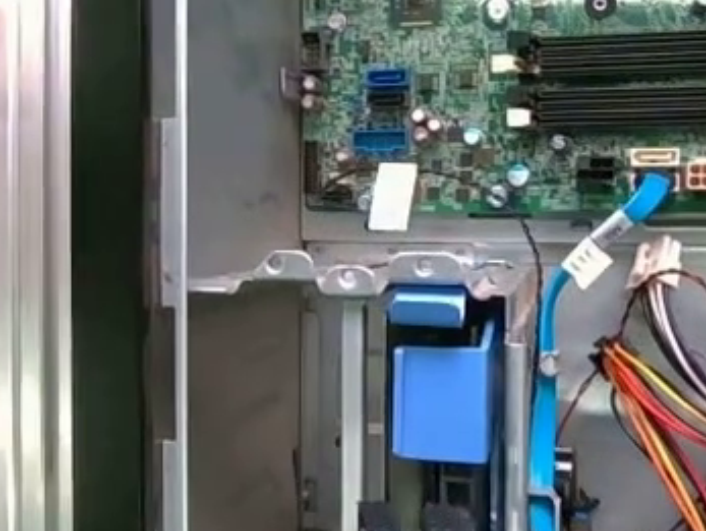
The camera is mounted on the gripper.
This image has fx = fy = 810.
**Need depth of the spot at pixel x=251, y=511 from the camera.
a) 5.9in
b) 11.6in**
b) 11.6in

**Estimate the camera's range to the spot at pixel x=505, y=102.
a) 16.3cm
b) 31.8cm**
b) 31.8cm

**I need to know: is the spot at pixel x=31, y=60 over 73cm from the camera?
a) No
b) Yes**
a) No

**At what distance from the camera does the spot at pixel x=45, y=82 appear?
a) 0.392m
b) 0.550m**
a) 0.392m

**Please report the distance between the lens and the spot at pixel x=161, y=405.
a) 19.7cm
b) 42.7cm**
a) 19.7cm

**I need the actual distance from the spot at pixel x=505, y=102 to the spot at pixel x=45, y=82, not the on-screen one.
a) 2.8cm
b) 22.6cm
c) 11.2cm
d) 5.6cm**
b) 22.6cm

